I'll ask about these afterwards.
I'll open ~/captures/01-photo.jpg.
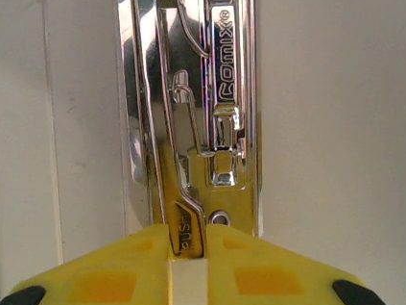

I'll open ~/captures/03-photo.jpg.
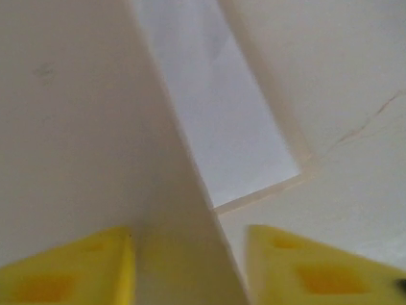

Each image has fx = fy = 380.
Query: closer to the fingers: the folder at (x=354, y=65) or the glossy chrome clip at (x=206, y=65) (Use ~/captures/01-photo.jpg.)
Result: The glossy chrome clip sits closer.
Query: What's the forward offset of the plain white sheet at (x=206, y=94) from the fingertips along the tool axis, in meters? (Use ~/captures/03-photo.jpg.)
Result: 0.106 metres along the approach axis.
